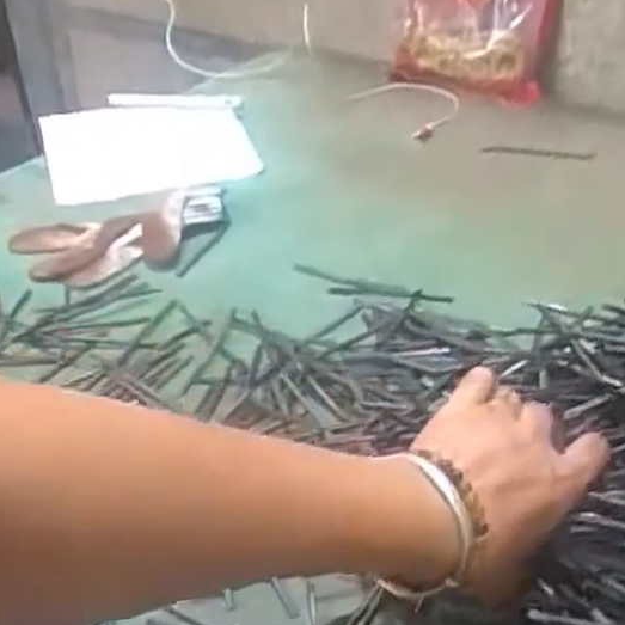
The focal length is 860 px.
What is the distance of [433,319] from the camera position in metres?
0.62

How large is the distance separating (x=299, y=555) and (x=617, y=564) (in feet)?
0.56

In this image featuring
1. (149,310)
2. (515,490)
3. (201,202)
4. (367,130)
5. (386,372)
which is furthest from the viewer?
(367,130)

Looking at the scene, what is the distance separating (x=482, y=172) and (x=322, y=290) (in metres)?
0.24

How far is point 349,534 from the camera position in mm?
275

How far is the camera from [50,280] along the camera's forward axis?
70.6cm

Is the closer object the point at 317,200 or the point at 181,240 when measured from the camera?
the point at 181,240

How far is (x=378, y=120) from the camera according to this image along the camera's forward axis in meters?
0.96

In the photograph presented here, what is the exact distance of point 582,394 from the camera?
486mm

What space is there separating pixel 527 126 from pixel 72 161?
1.628 ft

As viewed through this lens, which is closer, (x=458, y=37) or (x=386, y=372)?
(x=386, y=372)

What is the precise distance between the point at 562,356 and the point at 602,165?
1.305 ft

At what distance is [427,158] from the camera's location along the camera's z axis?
0.88 meters

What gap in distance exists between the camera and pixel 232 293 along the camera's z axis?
0.69 m

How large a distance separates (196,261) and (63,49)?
0.93 m

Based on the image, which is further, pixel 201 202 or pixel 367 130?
pixel 367 130

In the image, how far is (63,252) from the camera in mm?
732

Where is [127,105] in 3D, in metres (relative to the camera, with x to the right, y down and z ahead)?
(-0.196, -0.216, 0.969)

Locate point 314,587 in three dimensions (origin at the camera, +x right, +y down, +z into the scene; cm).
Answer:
(0.1, 14.1, 42.5)

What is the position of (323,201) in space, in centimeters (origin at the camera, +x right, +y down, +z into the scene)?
(1.1, -10.2, 83.3)

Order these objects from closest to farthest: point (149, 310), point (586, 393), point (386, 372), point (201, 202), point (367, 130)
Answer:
point (586, 393), point (386, 372), point (149, 310), point (201, 202), point (367, 130)

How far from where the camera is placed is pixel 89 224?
2.492 ft

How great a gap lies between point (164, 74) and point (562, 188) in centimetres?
78.9
